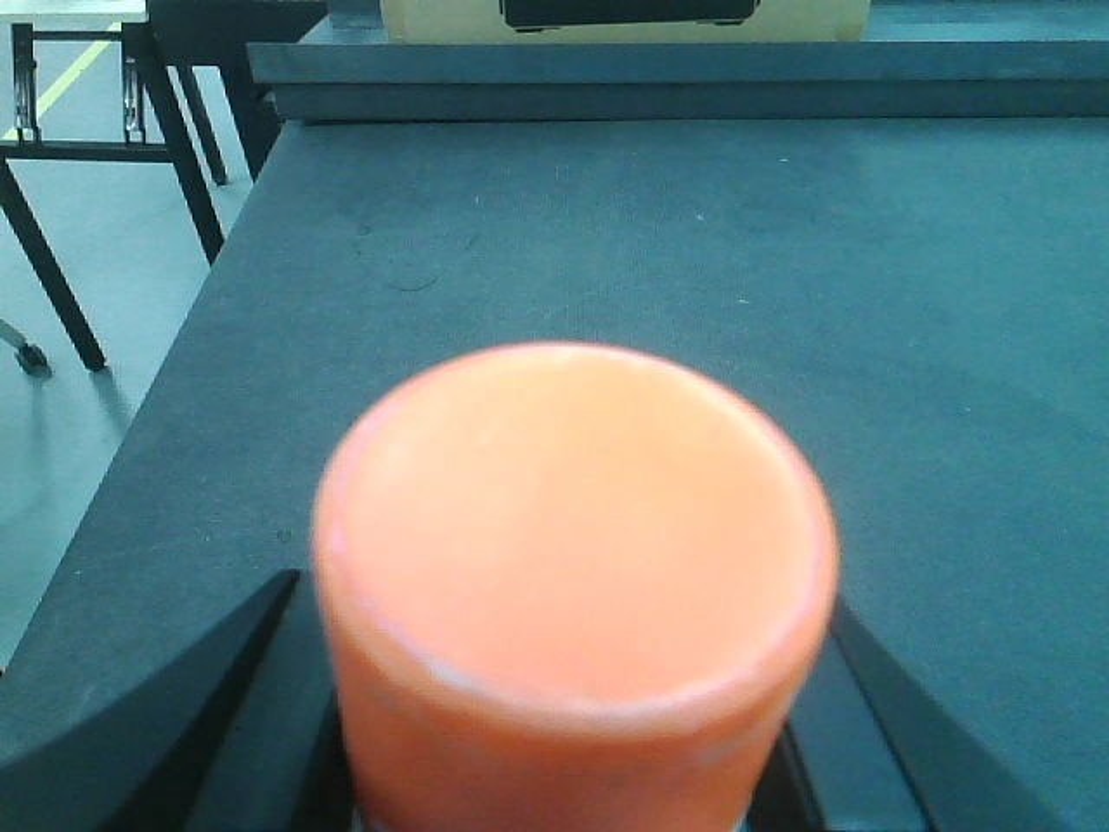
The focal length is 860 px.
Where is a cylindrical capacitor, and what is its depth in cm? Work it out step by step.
Location: (572, 522)
Edges: (317, 586), (836, 586)
Size in pixels = 836 - 317 = 519 px
Real size ~ 4.6 cm
Distance = focal length * real size / size in pixels = 860 * 4.6 / 519 = 7.6 cm
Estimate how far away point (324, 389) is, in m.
0.588
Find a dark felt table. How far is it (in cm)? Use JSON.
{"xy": [693, 260], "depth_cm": 67.4}
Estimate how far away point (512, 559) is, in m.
0.077
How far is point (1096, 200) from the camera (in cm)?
71.2
